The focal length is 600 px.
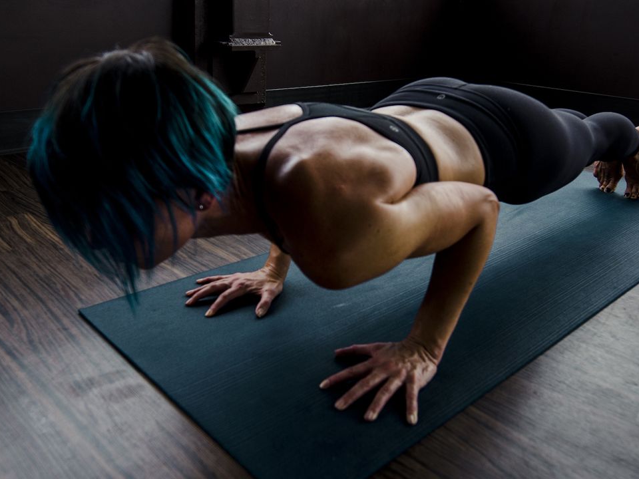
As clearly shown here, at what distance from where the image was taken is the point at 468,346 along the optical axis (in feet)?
3.99

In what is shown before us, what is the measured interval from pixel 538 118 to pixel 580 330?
0.48 m

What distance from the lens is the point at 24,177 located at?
7.02 feet

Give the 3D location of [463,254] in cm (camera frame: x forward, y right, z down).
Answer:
(104, 25, 3)

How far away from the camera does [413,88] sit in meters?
1.39

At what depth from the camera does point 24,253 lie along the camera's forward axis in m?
1.56

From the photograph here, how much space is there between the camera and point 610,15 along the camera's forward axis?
3541mm

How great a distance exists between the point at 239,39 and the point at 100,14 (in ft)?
1.93

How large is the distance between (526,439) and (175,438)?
57cm

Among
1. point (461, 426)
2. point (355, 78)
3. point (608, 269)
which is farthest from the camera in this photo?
point (355, 78)

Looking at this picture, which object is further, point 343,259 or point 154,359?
point 154,359

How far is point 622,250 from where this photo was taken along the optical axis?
173 cm

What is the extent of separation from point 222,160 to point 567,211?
5.21ft

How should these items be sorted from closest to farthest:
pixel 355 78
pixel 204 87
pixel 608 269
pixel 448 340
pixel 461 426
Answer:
1. pixel 204 87
2. pixel 461 426
3. pixel 448 340
4. pixel 608 269
5. pixel 355 78

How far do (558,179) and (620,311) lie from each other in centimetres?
34

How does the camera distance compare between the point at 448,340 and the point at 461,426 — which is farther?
the point at 448,340

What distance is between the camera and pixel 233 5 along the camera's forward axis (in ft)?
8.63

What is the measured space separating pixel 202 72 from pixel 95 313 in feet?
2.34

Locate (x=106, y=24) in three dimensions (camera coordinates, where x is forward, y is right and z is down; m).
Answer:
(2.52, -0.90, -0.91)

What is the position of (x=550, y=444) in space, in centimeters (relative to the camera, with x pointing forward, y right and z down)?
(97, 38, 34)

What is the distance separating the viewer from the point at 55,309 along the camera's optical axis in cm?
130

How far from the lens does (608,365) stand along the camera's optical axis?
119 cm

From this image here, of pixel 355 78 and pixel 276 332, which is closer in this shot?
pixel 276 332
